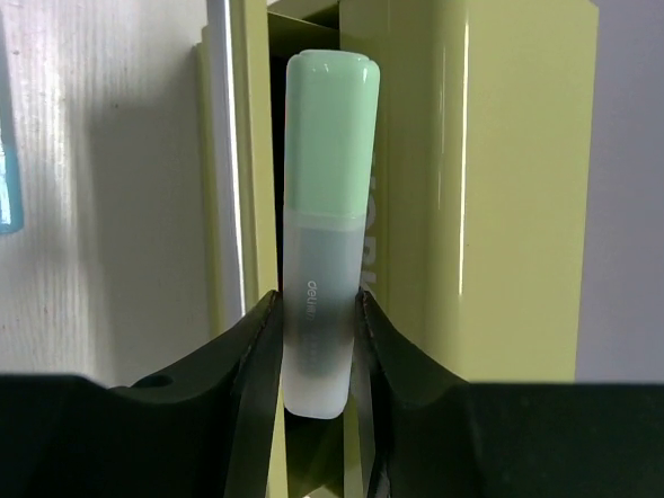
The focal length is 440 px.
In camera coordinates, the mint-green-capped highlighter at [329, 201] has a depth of 4.8 inches.
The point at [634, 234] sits 15.6 inches from the camera.
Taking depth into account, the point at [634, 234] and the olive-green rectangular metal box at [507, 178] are 11.4 inches apart.
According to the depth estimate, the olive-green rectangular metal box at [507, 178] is 7.4 inches from the camera.
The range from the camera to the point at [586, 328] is 17.0 inches.
